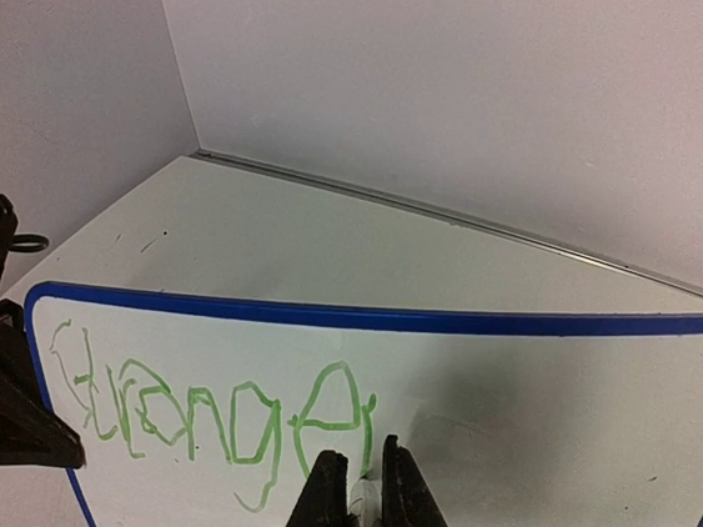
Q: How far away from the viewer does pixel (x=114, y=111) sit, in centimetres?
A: That's 55 cm.
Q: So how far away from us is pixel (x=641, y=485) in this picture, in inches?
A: Somewhere near 5 in.
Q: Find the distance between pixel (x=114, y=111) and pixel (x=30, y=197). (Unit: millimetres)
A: Roughly 179 mm in a straight line.
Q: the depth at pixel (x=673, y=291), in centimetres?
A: Roughly 37 cm.
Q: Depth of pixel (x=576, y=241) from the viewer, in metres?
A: About 0.45 m.
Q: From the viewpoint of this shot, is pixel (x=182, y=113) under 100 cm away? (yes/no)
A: yes
